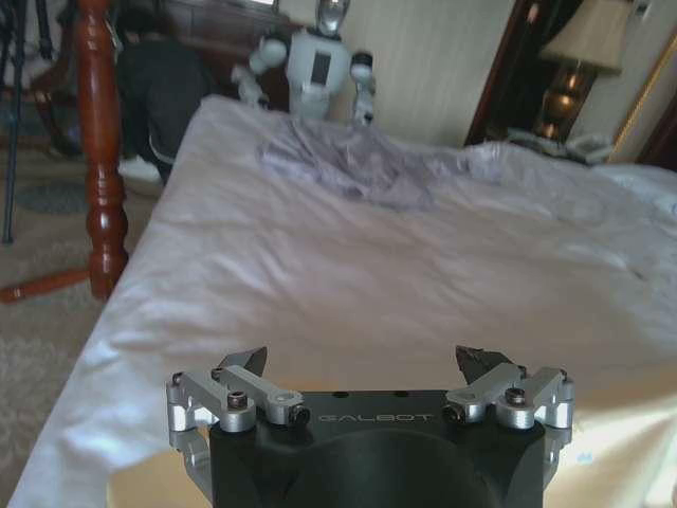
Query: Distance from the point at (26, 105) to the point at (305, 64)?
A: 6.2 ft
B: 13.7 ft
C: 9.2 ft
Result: A
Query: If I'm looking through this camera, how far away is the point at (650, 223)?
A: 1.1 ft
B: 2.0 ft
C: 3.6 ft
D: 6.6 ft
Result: C
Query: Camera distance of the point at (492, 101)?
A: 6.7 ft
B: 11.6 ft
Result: B
